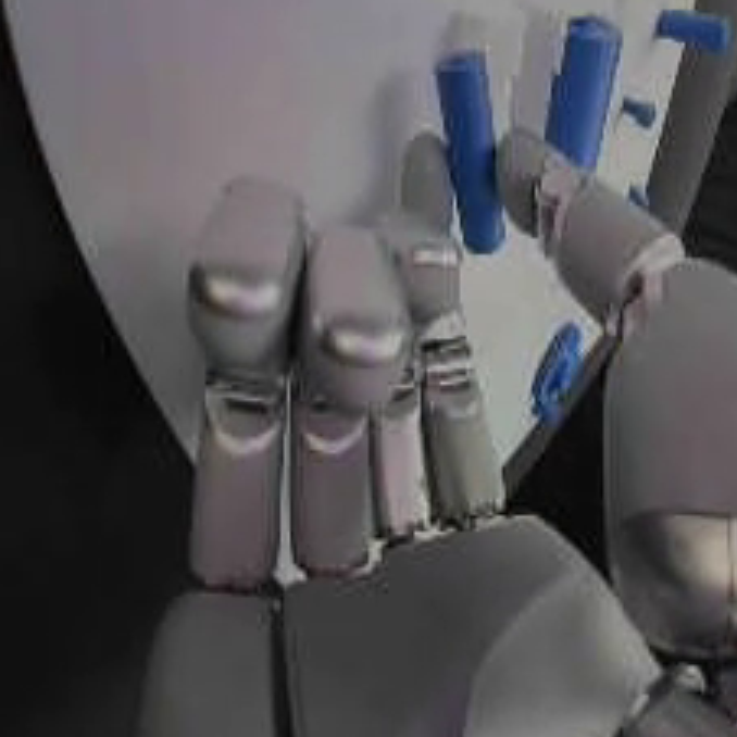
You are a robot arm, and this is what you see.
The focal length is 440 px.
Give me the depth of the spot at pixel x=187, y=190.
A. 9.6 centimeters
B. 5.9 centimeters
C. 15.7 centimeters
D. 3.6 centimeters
A. 9.6 centimeters
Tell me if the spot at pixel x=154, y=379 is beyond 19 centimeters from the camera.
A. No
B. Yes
A. No
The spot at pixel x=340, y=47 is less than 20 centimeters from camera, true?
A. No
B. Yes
B. Yes
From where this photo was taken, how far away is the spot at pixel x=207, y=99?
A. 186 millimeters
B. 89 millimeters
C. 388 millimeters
B. 89 millimeters
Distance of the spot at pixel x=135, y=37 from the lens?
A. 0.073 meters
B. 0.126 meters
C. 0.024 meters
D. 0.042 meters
A. 0.073 meters
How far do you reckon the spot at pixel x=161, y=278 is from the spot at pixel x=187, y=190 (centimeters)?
1.8 centimeters
